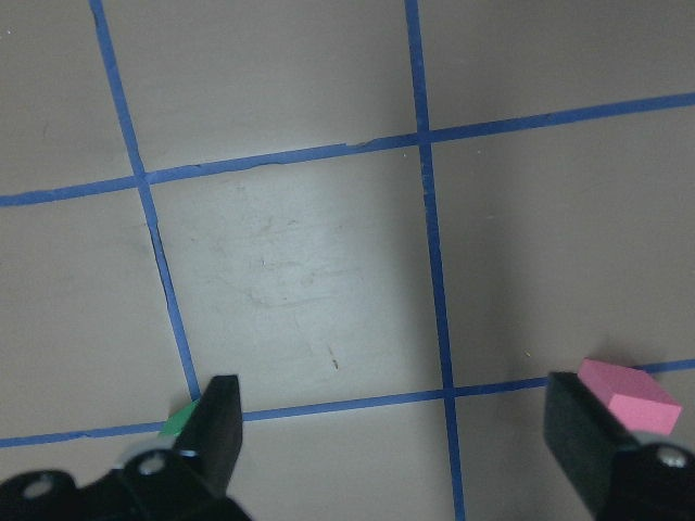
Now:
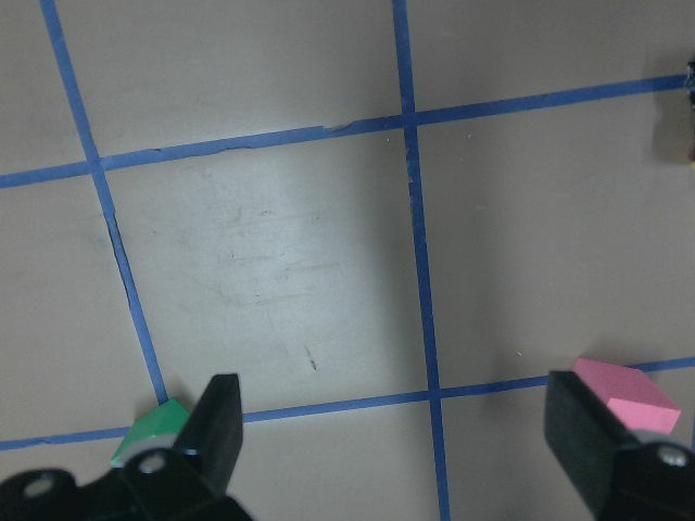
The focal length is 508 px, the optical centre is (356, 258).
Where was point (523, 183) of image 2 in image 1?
[530, 195]
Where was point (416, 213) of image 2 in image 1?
[431, 222]
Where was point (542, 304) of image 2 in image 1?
[549, 307]
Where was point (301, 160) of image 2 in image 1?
[326, 174]
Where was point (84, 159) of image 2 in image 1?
[131, 174]
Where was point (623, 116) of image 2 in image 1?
[621, 133]
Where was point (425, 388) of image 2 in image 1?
[439, 386]
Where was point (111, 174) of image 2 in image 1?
[155, 187]
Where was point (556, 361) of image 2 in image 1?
[563, 362]
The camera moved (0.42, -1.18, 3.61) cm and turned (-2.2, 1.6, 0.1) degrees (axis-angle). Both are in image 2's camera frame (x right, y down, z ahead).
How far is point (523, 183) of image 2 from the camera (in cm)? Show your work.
Same point in image 1: (530, 195)
Lens distortion: small
Without the rotation = (530, 195) rotated by (2.2, -1.6, -0.1) degrees = (515, 175)
Parallax in x = 515 - 523 = -8 px, too small to triangulate
Depth ≈ 39.4 cm
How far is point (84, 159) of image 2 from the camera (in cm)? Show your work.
Same point in image 1: (131, 174)
Lens distortion: small
Without the rotation = (131, 174) rotated by (2.2, -1.6, -0.1) degrees = (112, 153)
Parallax in x = 112 - 84 = 28 px
Pixels from centre = 112 - 356 = -244 px
Depth = (focal length * move right - pixels from centre * move ahead) / parallax = (508 * 0.42 - (-244) * 3.61) / 28 = (213.36 - (-880.84)) / 28 = 1094.2 / 28 = 39.1 cm
